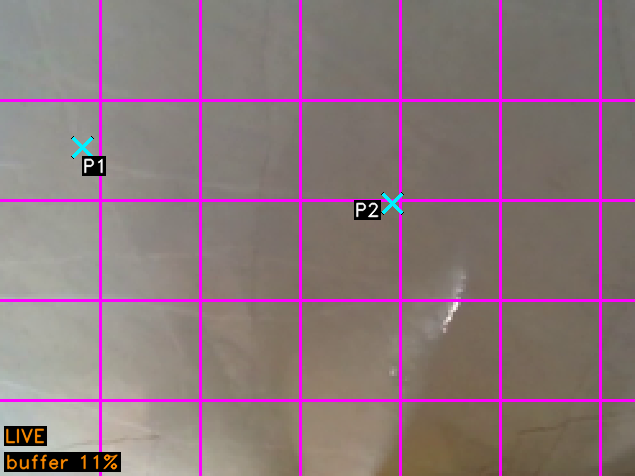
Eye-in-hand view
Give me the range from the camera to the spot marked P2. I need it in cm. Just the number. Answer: 6.0
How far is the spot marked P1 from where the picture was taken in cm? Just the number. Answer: 6.7
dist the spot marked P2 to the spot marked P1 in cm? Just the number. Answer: 3.3
